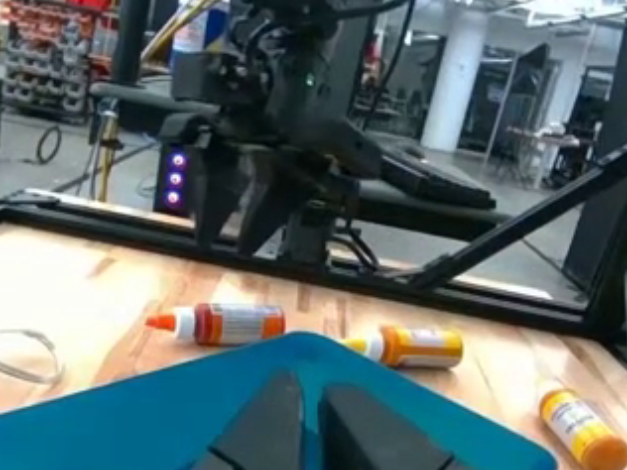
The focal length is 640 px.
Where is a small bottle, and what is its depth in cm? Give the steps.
Position in the image: (221, 324)
Edge pixels: (147, 324), (284, 324)
Size in pixels = 284 − 147 = 137 px
Physical size ≈ 13.1 cm
Depth = focal length × physical size ÷ size in pixels = 640 × 13.1 ÷ 137 = 61.2 cm
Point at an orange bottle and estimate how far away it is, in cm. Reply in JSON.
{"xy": [600, 451], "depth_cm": 50.8}
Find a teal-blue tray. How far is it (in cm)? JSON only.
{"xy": [80, 459], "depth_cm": 33.6}
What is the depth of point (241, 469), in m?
0.072
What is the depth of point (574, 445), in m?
0.528
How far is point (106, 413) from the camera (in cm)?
35.3
